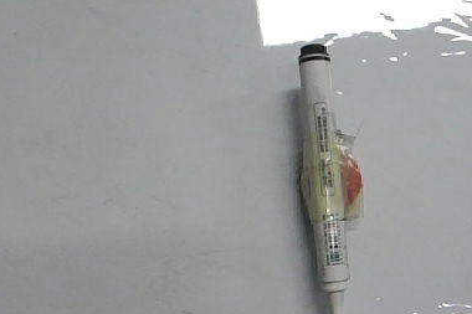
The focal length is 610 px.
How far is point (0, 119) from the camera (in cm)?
29.8
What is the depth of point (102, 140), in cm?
30.2
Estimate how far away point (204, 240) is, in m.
0.300
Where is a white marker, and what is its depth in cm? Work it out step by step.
Pixel: (322, 178)
Endpoints: (302, 192), (344, 188)
Size in the image = sqrt((344 - 302)^2 + (192 - 188)^2) = 42 px
Actual size ≈ 2.1 cm
Depth = focal length * actual size / size in the image = 610 * 2.1 / 42 = 30.5 cm
